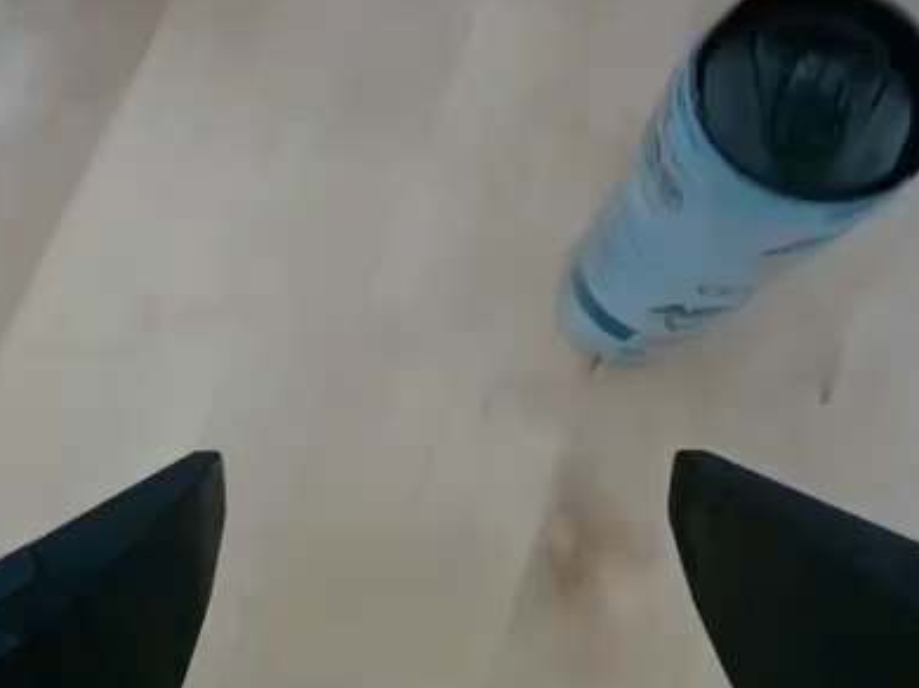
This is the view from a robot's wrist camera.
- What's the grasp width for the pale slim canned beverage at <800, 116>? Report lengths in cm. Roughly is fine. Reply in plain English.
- The width across the pale slim canned beverage at <800, 116> works out to 5cm.
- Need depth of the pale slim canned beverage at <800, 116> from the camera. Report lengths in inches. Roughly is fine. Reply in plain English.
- The depth of the pale slim canned beverage at <800, 116> is 7in.
